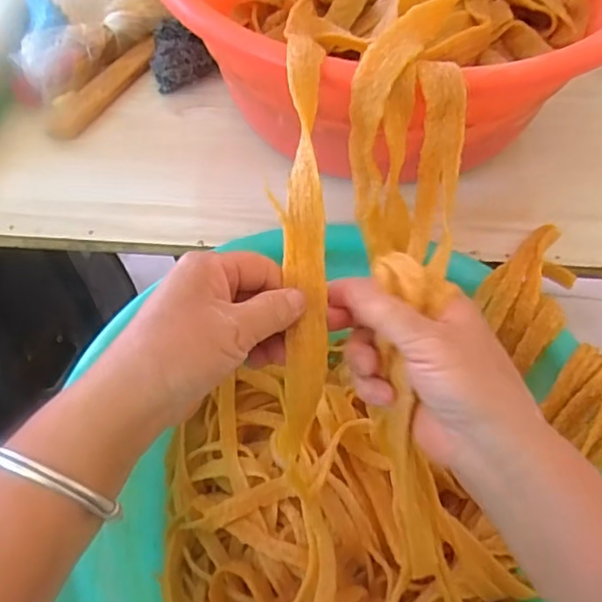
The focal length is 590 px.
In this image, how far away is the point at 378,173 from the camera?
42.0cm

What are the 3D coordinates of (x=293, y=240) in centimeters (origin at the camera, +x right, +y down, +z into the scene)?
(-0.5, -3.5, 34.3)

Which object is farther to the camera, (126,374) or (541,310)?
(541,310)

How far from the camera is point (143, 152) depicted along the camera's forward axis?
608mm

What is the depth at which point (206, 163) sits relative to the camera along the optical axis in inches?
24.29

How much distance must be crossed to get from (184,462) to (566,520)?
33.6 centimetres

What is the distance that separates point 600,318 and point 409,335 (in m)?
1.315

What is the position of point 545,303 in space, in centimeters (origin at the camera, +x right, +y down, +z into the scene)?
(19.5, 0.2, 46.7)

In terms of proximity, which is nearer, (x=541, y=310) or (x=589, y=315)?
(x=541, y=310)

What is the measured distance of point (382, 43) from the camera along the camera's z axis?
0.386 meters

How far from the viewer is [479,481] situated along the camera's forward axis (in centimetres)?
30.9

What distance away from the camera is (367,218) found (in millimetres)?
472

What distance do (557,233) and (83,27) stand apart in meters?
0.533

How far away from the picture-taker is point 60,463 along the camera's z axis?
0.262 m

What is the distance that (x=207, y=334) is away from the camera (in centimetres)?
28.0

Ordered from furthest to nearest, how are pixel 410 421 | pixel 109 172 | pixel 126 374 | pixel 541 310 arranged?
pixel 109 172
pixel 541 310
pixel 410 421
pixel 126 374

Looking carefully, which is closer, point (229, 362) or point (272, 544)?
point (229, 362)

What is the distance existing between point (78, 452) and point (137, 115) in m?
0.452

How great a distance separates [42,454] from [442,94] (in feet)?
1.035

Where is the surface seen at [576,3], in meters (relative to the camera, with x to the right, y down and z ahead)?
(0.257, -0.279, 0.544)

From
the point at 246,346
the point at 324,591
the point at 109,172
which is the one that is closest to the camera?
the point at 246,346

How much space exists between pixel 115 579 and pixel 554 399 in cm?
36.2

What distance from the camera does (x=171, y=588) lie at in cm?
49.1
